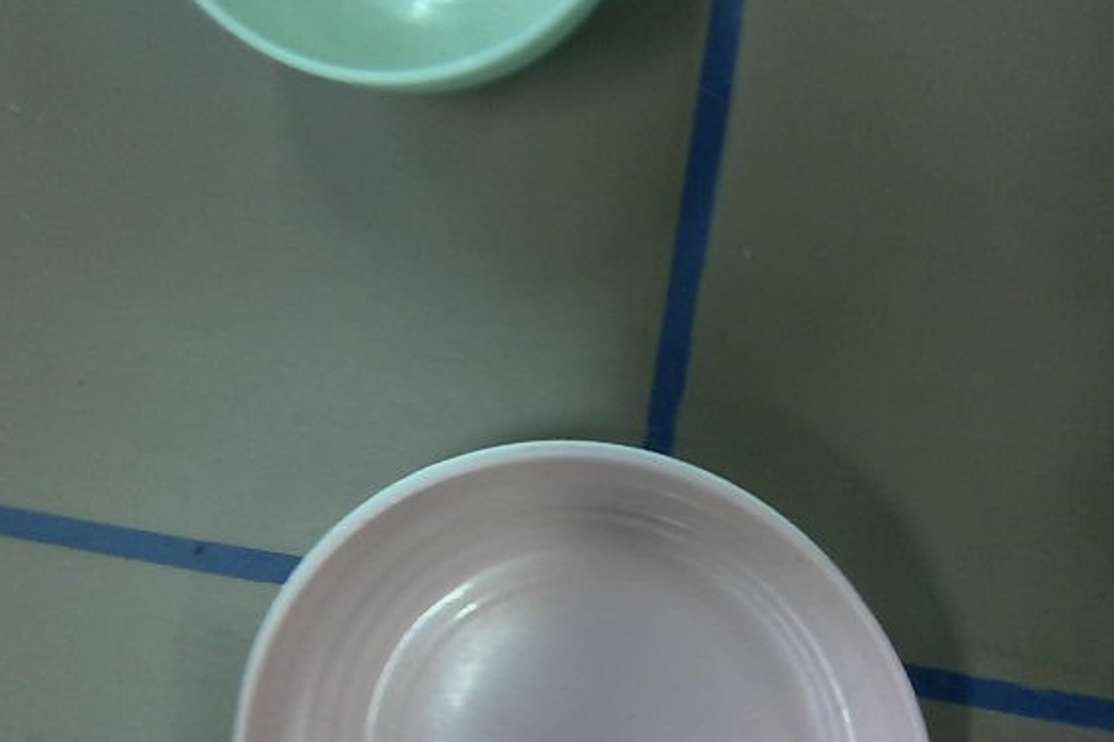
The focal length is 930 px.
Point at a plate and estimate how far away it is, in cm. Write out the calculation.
Location: (652, 715)
Edges: (244, 685), (907, 685)
Span in the image = 907 - 244 = 663 px
True span: about 19.1 cm
Depth = focal length * true span / span in the image = 930 * 19.1 / 663 = 26.8 cm
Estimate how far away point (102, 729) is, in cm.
30.7
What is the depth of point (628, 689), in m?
0.285
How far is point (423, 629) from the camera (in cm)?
28.5
